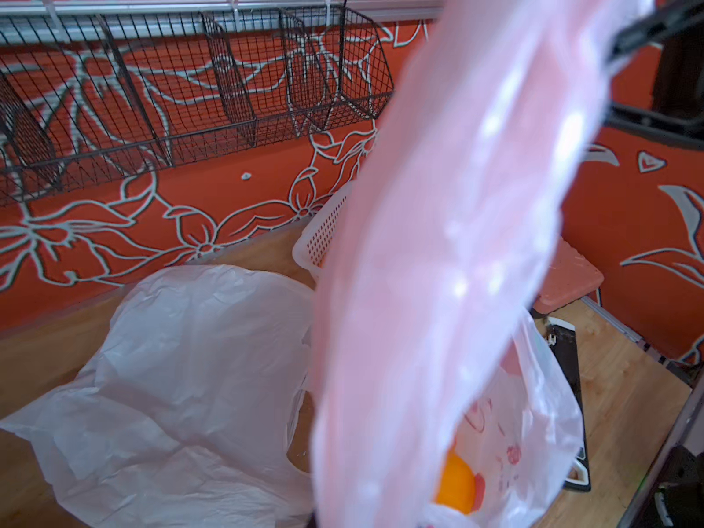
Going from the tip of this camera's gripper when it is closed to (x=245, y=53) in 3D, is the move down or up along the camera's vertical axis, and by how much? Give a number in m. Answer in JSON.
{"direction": "up", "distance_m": 0.343}

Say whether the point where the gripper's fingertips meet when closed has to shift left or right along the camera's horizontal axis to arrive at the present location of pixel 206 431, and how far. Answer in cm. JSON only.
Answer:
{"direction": "left", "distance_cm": 20.5}

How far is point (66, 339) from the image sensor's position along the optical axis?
500 millimetres

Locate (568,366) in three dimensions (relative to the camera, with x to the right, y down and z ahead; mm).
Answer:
(380, 168, 508)

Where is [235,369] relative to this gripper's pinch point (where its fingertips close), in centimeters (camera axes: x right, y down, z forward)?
(-18.3, 10.4, 37.4)

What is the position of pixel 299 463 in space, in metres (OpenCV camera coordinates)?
(-0.072, 0.259, 0.422)

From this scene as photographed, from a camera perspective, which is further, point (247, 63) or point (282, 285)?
point (282, 285)

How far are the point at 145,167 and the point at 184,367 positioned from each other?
29.0 cm

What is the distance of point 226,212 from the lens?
2.004 ft

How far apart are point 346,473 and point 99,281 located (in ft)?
2.147

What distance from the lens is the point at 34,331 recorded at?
50.6cm

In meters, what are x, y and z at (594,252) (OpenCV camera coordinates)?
(0.552, -0.024, 0.649)

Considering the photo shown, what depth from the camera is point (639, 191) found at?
544mm

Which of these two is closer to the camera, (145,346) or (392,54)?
(145,346)

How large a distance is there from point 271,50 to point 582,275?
0.709 meters

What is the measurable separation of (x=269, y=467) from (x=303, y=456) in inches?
1.84

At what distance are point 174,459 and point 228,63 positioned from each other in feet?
1.656

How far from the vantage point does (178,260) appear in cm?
61.3

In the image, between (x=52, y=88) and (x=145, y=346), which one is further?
(x=145, y=346)

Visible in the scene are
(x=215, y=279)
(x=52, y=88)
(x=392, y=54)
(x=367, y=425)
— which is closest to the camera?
(x=367, y=425)

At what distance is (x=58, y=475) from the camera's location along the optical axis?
0.329 metres

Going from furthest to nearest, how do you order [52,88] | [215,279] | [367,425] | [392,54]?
1. [392,54]
2. [215,279]
3. [52,88]
4. [367,425]

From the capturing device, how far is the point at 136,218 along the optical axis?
0.517 m

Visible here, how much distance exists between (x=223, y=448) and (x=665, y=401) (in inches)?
28.41

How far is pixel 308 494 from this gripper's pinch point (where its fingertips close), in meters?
0.382

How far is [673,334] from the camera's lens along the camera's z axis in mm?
580

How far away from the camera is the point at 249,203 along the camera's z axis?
24.83 inches
